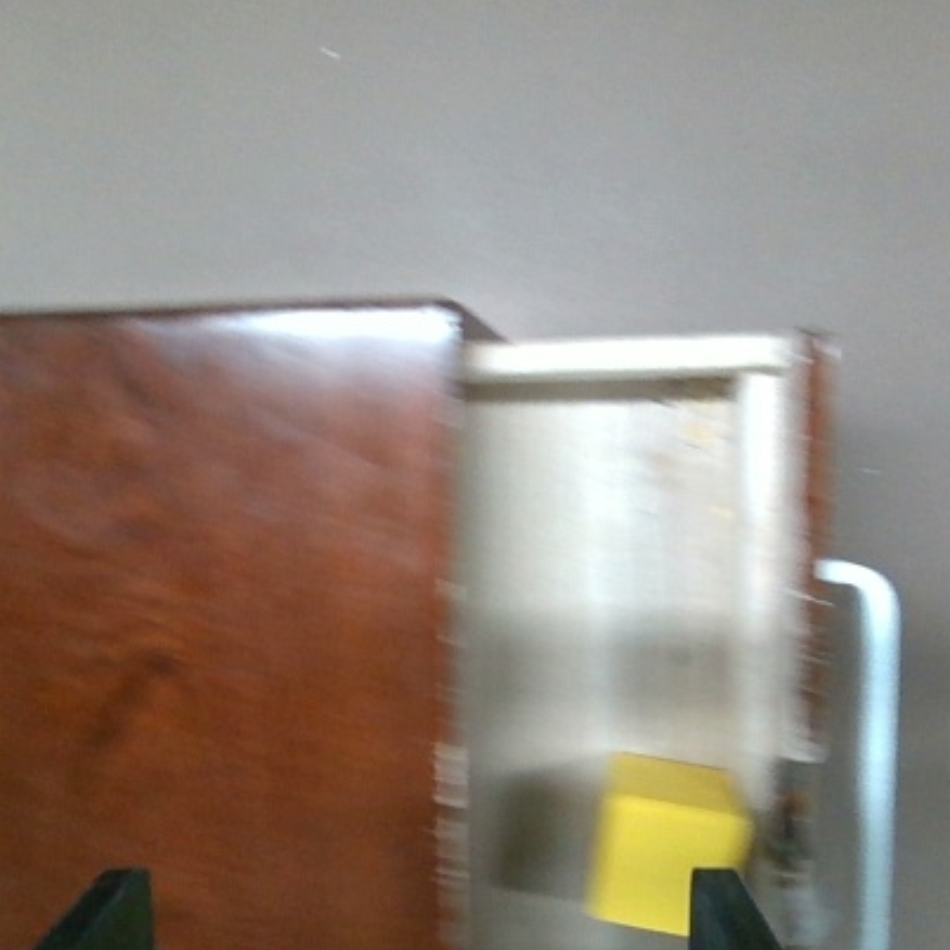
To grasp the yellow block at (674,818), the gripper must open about 5.3cm.
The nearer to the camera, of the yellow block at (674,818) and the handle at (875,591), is the yellow block.
